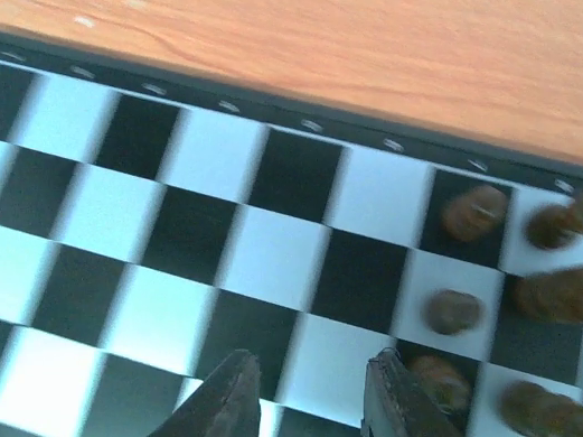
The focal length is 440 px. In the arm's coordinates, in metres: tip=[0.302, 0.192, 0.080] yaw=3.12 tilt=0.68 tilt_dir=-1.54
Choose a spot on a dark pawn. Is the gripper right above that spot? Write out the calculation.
Dark pawn: pixel (471, 215)
Where the gripper would land: (323, 357)
Gap right in the picture ≈ 0.046 m
Gap up in the picture ≈ 0.044 m
Picture right, in the arm's axes = (cos(yaw), sin(yaw)) = (cos(3.12), sin(3.12)) = (-1.000, 0.022)
Picture up, in the arm's axes = (-sin(yaw), cos(yaw)) = (-0.022, -1.000)
Move = gap right × picture right + gap up × picture up = 0.046 × (-1.000, 0.022) + 0.044 × (-0.022, -1.000) = (-0.047, -0.043) m
New position = tip + move = (0.302, 0.192) + (-0.047, -0.043) = (0.255, 0.149) m
Length of the move = √((-0.047)² + (-0.043)²) = 0.064 m
Lined up (within 0.02 m)? 0.064 ≥ 0.02, so no
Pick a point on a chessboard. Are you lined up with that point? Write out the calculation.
Chessboard: pixel (156, 221)
Where the gripper would land: (323, 357)
Gap right in the picture ≈ -0.062 m
Gap up in the picture ≈ 0.048 m
Picture right, in the arm's axes = (cos(yaw), sin(yaw)) = (cos(3.12), sin(3.12)) = (-1.000, 0.022)
Picture up, in the arm's axes = (-sin(yaw), cos(yaw)) = (-0.022, -1.000)
Move = gap right × picture right + gap up × picture up = -0.062 × (-1.000, 0.022) + 0.048 × (-0.022, -1.000) = (0.061, -0.049) m
New position = tip + move = (0.302, 0.192) + (0.061, -0.049) = (0.363, 0.143) m
Length of the move = √(0.061² + (-0.049)²) = 0.078 m
Lined up (within 0.02 m)? 0.078 ≥ 0.02, so no
